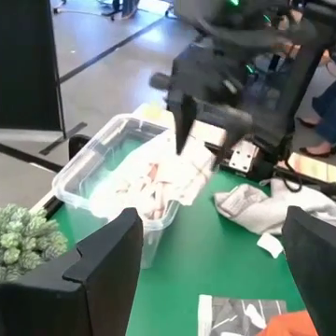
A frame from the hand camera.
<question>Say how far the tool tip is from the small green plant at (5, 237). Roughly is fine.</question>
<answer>14in</answer>
